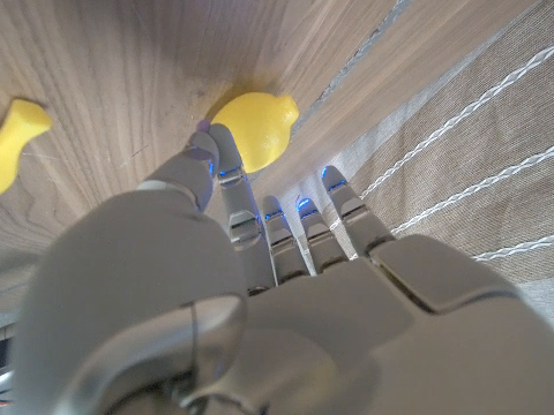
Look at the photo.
### Camera-to-pixel [427, 140] range? [cm] Tell me briefly.
From the lens, pixel [427, 140] is about 45.1 cm away.

### Please report the distance between the lens and the tabletop seen at [97, 58]. [cm] Use a full sentence.
The camera sees the tabletop seen at [97, 58] at a depth of 13.2 cm.

### closer to camera: pixel [455, 236] or pixel [298, 43]? Use a full sentence.
From the camera's viewpoint, the closer of pixel [455, 236] and pixel [298, 43] is pixel [298, 43].

### Pixel [14, 218] — depth? [cm] Tell me briefly.
The image puts pixel [14, 218] at a depth of 24.0 cm.

